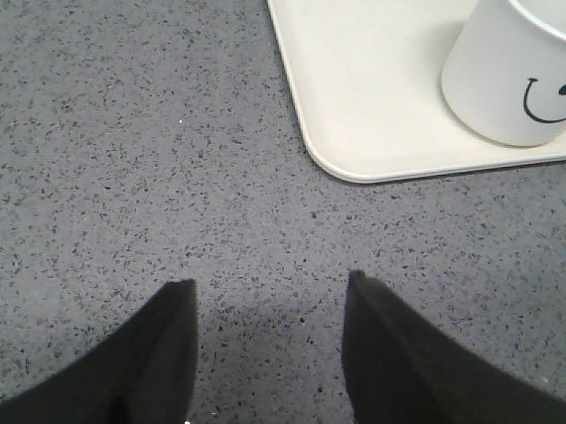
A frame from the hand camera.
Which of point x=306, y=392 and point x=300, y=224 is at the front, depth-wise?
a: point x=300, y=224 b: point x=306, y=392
b
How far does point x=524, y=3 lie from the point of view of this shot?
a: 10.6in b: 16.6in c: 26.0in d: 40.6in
a
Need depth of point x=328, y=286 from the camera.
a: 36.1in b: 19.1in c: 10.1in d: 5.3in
c
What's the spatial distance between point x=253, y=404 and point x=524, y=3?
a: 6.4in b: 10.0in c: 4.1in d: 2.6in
b
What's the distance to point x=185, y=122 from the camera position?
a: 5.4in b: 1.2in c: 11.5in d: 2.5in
c
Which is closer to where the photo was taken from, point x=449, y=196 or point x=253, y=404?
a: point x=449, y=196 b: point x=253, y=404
b
